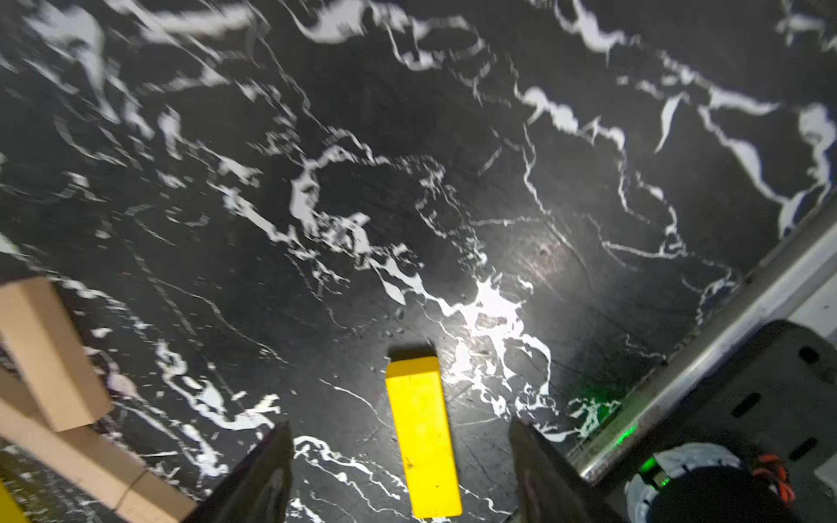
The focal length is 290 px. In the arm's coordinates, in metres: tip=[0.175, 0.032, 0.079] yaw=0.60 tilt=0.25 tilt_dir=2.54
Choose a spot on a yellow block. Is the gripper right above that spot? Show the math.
Yellow block: pixel (414, 378)
Going straight down, the gripper lands at: (420, 327)
Gap right in the image ≈ -0.002 m
Gap up in the image ≈ -0.021 m
Image right, in the arm's axes = (cos(yaw), sin(yaw)) = (cos(0.60), sin(0.60)) = (0.825, 0.565)
Image up, in the arm's axes = (-sin(yaw), cos(yaw)) = (-0.565, 0.825)
Move = gap right × image right + gap up × image up = -0.002 × (0.825, 0.565) + (-0.021) × (-0.565, 0.825) = (0.010, -0.018) m
Goal = tip + move = (0.175, 0.032) + (0.010, -0.018) = (0.185, 0.014) m
Distance to move = √(0.010² + (-0.018)²) = 0.021 m
Lined up (within 0.02 m)? 0.021 ≥ 0.02, so no
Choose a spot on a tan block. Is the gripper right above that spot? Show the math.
Tan block: pixel (62, 391)
Going straight down, the gripper lands at: (420, 327)
Gap right in the image ≈ -0.222 m
Gap up in the image ≈ -0.043 m
Image right, in the arm's axes = (cos(yaw), sin(yaw)) = (cos(0.60), sin(0.60)) = (0.825, 0.565)
Image up, in the arm's axes = (-sin(yaw), cos(yaw)) = (-0.565, 0.825)
Move = gap right × image right + gap up × image up = -0.222 × (0.825, 0.565) + (-0.043) × (-0.565, 0.825) = (-0.159, -0.161) m
Goal = tip + move = (0.175, 0.032) + (-0.159, -0.161) = (0.016, -0.129) m
Distance to move = √((-0.159)² + (-0.161)²) = 0.226 m
Lined up (within 0.02 m)? 0.226 ≥ 0.02, so no
